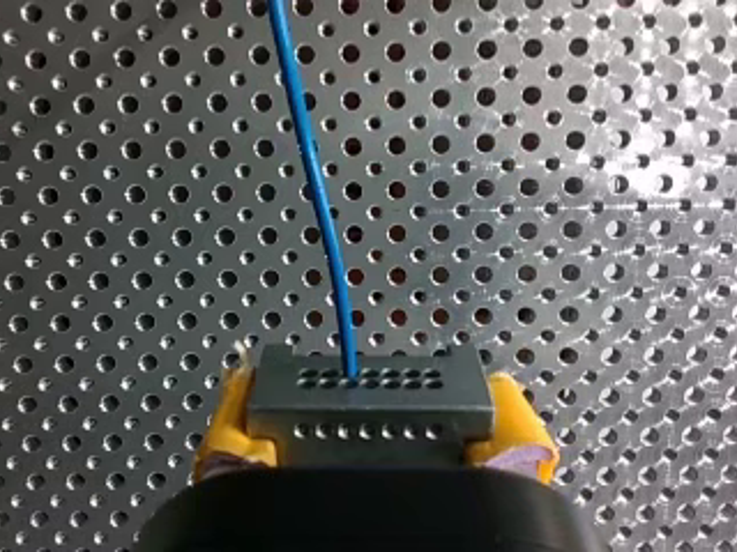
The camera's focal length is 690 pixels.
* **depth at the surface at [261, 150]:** 32.0 centimeters
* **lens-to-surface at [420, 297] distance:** 33.2 centimeters
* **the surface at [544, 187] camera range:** 31.9 centimeters
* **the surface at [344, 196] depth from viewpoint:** 32.0 centimeters
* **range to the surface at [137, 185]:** 31.9 centimeters
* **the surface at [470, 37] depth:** 30.9 centimeters
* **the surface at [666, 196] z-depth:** 31.9 centimeters
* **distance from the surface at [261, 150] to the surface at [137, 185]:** 5.9 centimeters
